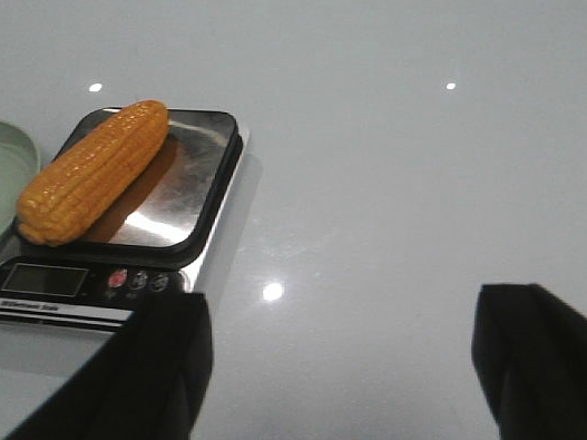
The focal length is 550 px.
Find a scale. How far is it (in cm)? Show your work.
Pixel: (146, 248)
Edge pixels: (21, 321), (240, 155)
Apparent size = √((240 - 21)² + (321 - 155)²) = 275 px
Real size ≈ 18.4 cm
Distance from the camera = focal length · real size / apparent size = 550 · 18.4 / 275 = 36.8 cm
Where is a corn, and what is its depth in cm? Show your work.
Pixel: (67, 197)
Edge pixels: (26, 237), (161, 103)
Apparent size = √((161 - 26)² + (237 - 103)²) = 190 px
Real size ≈ 13.1 cm
Distance from the camera = focal length · real size / apparent size = 550 · 13.1 / 190 = 37.9 cm
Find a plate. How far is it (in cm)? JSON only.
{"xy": [7, 154], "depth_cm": 48.7}
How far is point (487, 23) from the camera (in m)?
0.574
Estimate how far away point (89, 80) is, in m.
0.571
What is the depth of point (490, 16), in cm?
58.3
